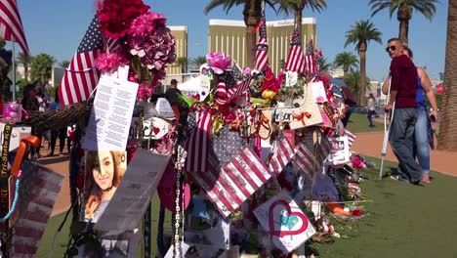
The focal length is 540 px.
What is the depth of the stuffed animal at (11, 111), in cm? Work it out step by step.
Edges: (13, 101), (13, 122)
True span ≈ 9.9 cm
Apparent span = 122 - 101 = 21 px
Distance from the camera = focal length × true span / apparent span = 540 × 9.9 / 21 = 254.6 cm
